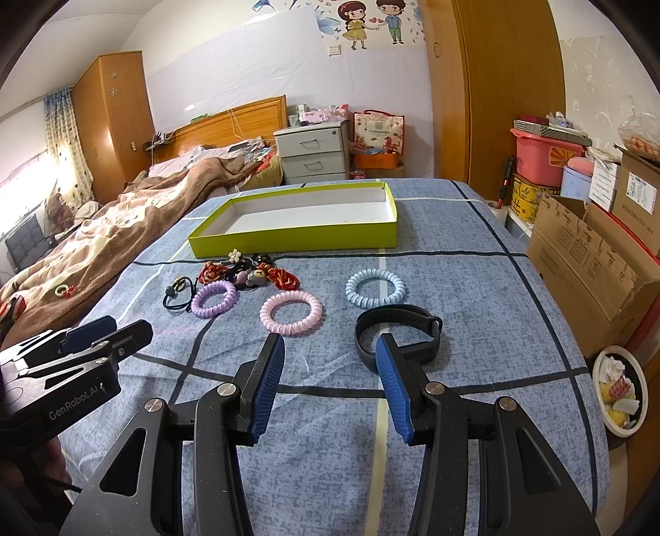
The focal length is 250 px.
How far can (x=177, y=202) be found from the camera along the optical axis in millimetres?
827

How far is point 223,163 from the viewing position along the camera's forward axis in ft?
4.177

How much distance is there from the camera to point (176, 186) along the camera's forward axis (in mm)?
1218

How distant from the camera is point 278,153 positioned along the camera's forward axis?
4.732 feet

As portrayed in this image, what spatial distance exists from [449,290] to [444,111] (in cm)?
139.4

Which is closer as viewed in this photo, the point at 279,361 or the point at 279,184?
the point at 279,361

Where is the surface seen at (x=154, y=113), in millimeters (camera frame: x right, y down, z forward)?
(-1728, -1631, 1687)

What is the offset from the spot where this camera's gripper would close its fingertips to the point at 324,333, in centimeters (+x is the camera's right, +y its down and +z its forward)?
(-0.4, 0.8, 7.1)

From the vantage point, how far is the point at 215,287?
259mm

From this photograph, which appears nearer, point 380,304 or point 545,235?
point 380,304

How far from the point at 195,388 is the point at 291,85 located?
2.012 meters

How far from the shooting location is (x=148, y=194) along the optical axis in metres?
1.232

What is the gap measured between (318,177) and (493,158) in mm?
989

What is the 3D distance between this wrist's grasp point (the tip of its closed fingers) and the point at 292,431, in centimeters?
6.3

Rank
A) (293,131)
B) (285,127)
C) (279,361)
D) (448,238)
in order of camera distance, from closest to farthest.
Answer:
(279,361) → (448,238) → (293,131) → (285,127)

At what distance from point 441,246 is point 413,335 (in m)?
0.135

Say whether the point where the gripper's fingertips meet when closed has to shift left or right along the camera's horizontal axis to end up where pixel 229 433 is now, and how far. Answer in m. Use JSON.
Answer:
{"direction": "left", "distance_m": 0.030}

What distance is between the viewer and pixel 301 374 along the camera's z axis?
0.169m

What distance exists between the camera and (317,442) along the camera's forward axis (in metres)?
0.128

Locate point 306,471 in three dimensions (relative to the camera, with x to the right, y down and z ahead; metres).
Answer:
(-0.012, 0.110, 0.113)

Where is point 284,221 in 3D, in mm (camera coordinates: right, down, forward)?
(-67, -86, 381)

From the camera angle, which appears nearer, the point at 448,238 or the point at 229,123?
the point at 448,238

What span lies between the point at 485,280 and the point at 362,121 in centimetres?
161.4

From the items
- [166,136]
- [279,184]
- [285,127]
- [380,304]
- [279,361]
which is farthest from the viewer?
[166,136]

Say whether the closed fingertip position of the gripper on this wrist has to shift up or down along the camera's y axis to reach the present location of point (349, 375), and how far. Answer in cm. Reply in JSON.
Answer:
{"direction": "down", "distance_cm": 3.1}

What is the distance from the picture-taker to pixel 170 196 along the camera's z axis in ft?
3.337

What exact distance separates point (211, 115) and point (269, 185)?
1.043 metres
